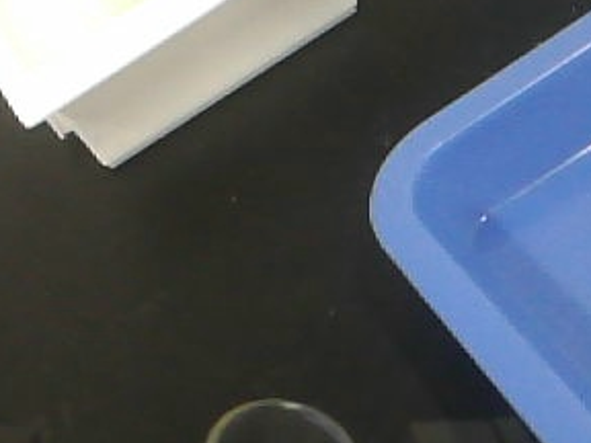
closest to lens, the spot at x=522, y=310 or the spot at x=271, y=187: the spot at x=522, y=310
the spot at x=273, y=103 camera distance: 42.1 centimeters
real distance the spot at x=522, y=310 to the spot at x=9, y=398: 19.0 centimeters
